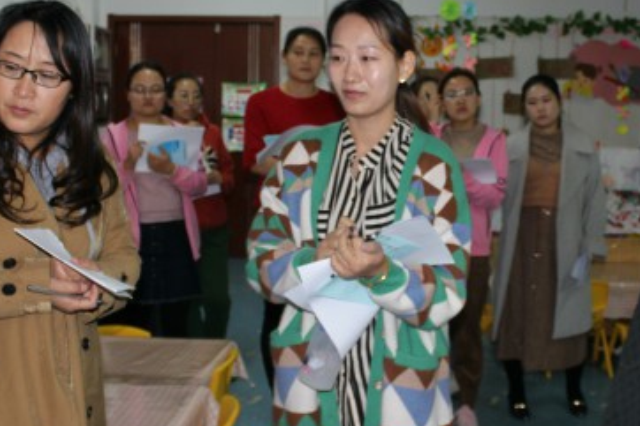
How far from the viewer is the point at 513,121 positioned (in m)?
7.84

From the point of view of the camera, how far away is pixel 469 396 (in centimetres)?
401

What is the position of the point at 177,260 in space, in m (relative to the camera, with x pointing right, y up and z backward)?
(-0.68, -0.23, -4.05)

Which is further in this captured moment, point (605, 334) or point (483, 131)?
point (605, 334)

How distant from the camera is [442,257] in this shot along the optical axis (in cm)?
150

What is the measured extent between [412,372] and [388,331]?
3.5 inches

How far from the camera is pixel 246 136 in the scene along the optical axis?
3.89 meters

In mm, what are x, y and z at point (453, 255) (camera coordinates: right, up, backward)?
(259, -82, -1609)

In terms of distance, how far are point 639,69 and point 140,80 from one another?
17.1ft

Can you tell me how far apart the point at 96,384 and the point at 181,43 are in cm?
683

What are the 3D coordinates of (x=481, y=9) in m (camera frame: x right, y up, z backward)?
(1.55, 1.95, -7.84)

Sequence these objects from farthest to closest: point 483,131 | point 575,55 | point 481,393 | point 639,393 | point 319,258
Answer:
point 575,55
point 481,393
point 483,131
point 639,393
point 319,258

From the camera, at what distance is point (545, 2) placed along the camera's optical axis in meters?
7.83

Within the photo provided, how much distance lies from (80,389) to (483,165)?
63.3 inches

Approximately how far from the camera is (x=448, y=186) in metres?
1.63

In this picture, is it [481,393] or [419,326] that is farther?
[481,393]

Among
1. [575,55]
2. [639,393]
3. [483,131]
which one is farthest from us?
[575,55]

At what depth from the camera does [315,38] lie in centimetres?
385

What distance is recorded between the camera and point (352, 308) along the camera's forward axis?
151 centimetres

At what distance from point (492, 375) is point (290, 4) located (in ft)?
14.5

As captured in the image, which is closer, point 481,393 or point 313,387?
point 313,387

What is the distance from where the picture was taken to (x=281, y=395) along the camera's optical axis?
165 centimetres

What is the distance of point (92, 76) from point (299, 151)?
0.43 m
